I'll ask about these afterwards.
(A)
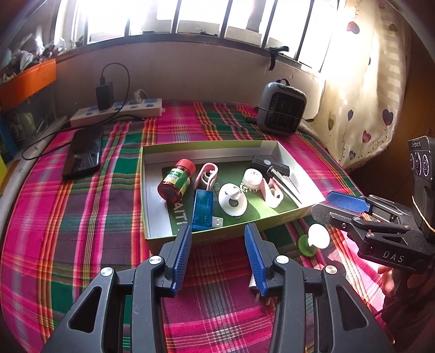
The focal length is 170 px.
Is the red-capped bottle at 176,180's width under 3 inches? Yes
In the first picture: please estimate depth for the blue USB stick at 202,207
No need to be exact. 7 inches
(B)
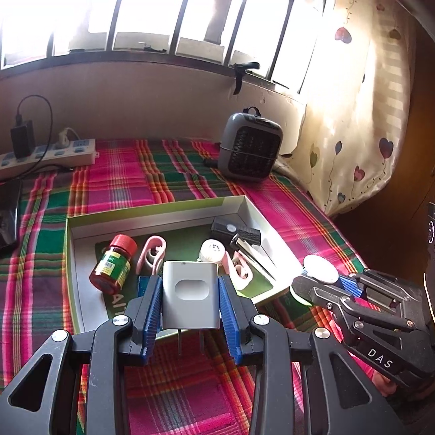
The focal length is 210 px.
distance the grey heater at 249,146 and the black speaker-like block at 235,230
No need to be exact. 7 inches
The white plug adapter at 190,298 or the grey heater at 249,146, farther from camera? The grey heater
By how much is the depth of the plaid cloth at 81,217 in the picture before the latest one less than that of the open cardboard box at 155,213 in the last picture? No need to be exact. 3 inches
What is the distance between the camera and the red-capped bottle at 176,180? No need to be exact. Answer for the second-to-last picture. 7 inches
